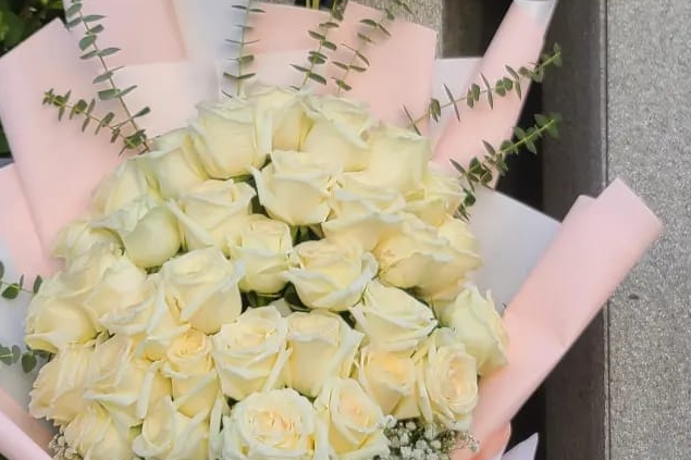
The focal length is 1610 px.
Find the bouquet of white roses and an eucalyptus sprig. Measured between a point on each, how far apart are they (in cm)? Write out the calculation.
Bouquet of white roses: pixel (266, 322), depth ≈ 117.9 cm
Eucalyptus sprig: pixel (100, 60), depth ≈ 136.8 cm
Offset in the image plane ≈ 24.8 cm
Depth offset = 136.8 − 117.9 = 18.9 cm
Distance = √(offset in the image plane² + depth offset²) = √(24.8² + 18.9²) = 31.2 cm
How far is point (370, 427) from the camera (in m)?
1.167
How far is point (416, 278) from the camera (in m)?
1.242
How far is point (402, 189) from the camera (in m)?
1.254
